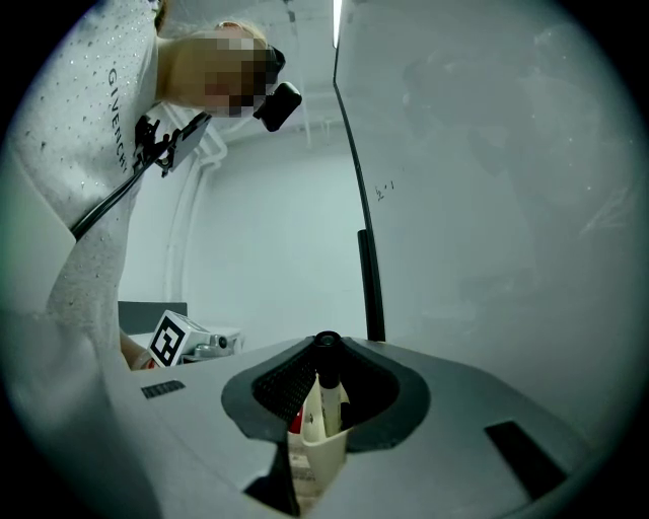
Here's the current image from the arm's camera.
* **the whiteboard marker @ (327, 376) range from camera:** 10 cm
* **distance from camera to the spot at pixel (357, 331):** 147 cm
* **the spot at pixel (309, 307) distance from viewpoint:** 152 cm
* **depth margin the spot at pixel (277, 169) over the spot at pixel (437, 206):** 177 cm
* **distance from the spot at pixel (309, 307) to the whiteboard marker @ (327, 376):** 149 cm
